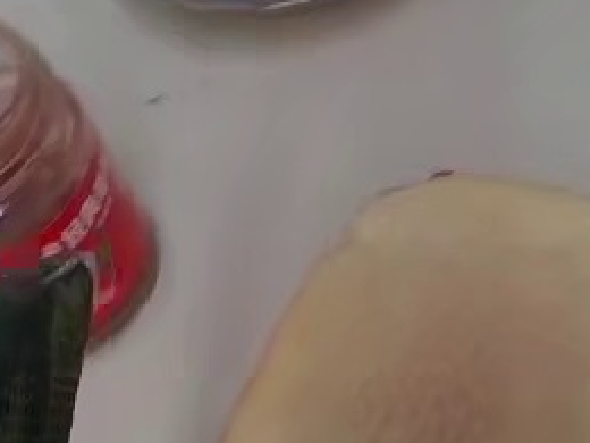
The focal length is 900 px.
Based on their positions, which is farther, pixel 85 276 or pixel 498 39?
pixel 498 39

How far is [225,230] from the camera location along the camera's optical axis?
270 millimetres

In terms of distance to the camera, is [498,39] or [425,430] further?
[498,39]

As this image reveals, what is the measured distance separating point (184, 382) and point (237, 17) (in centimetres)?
14.3

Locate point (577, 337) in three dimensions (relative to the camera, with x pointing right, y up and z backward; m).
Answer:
(0.069, -0.029, -0.217)

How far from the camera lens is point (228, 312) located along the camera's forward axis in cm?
25.4

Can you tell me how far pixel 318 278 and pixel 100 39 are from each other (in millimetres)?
146

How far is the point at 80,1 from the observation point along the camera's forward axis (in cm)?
35.1

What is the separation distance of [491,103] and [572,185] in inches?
1.57

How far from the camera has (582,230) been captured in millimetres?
233

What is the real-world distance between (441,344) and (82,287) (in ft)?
0.449

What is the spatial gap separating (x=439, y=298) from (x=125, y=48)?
0.161m

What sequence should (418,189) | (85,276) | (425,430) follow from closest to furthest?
(85,276)
(425,430)
(418,189)

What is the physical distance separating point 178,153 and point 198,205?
0.95 inches

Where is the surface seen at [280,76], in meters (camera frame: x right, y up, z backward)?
(-0.005, 0.049, -0.302)

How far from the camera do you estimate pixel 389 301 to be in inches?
9.23

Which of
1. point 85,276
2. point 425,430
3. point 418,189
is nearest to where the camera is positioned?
point 85,276

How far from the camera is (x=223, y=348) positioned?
24.7 centimetres

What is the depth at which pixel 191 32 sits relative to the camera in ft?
1.067

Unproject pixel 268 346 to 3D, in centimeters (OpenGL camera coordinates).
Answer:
(-0.7, -3.3, -23.4)

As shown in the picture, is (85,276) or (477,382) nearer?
(85,276)

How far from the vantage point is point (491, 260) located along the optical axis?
0.770 feet

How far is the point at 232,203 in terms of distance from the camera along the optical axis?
0.275 meters
